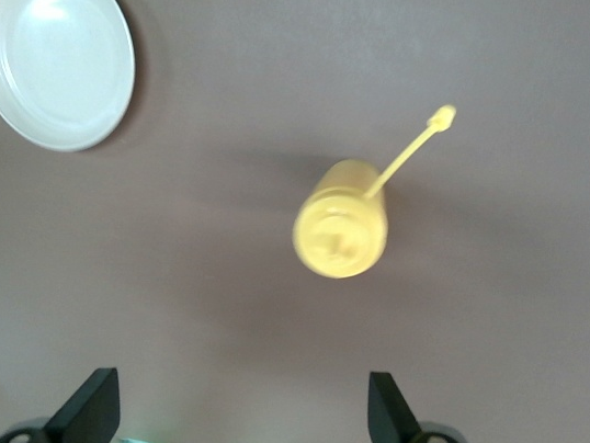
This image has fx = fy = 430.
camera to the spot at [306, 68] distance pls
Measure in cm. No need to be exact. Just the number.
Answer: 42
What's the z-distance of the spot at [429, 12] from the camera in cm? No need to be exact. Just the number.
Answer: 39
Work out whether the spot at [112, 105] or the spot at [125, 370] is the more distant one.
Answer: spot at [125, 370]
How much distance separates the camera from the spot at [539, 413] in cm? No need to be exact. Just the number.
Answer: 49
